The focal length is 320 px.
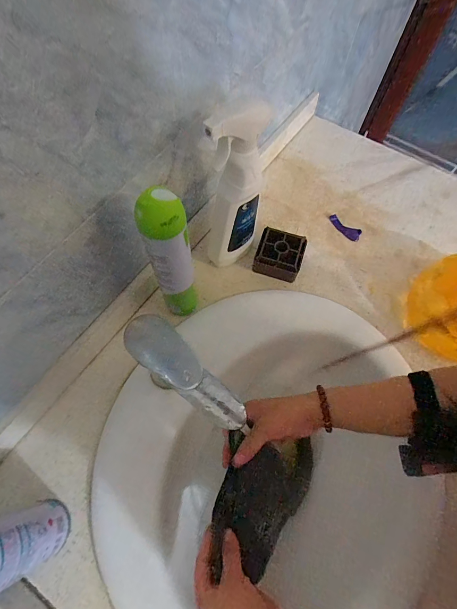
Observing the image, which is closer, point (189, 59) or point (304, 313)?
point (189, 59)

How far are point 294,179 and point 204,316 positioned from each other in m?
0.371

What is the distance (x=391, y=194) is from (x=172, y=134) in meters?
0.481

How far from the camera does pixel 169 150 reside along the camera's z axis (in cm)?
39.6

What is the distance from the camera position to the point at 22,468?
1.385ft

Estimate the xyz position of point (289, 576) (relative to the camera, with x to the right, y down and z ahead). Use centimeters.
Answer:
(7.7, 34.2, 39.6)

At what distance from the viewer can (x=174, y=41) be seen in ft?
1.041

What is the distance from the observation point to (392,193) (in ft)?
2.134

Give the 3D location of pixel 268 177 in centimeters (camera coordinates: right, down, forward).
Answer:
(8.7, -27.6, 68.4)

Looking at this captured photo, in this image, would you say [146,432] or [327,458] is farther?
[327,458]

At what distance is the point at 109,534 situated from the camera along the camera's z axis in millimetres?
387

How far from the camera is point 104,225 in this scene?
0.370 m

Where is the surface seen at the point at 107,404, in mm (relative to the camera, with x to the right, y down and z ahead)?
(-176, 146, 459)

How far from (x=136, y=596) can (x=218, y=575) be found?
0.385ft

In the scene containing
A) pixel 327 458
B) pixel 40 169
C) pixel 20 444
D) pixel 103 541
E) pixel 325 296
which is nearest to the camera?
pixel 40 169

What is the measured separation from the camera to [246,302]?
1.745 ft

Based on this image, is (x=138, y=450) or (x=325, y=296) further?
(x=325, y=296)

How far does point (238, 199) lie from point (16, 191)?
0.872 ft

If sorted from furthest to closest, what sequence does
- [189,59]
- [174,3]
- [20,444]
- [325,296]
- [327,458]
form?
[325,296], [327,458], [20,444], [189,59], [174,3]

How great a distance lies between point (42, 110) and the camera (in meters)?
0.243

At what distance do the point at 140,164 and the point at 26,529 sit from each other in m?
0.400

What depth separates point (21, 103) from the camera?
0.749ft

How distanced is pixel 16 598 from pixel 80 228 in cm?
41.3
